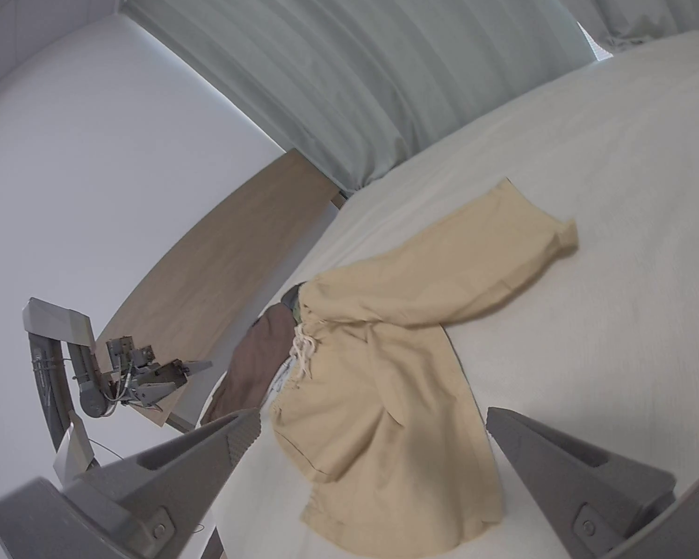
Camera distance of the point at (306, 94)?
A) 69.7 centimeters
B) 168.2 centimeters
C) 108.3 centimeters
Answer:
C
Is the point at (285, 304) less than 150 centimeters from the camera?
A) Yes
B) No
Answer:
A
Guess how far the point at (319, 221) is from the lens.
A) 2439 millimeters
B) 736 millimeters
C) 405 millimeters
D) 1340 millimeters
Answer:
D
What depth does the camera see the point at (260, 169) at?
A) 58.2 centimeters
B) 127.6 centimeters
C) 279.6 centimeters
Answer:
B
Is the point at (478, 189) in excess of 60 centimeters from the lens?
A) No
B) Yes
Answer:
A
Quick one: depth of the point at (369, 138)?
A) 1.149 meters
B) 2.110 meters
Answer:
A
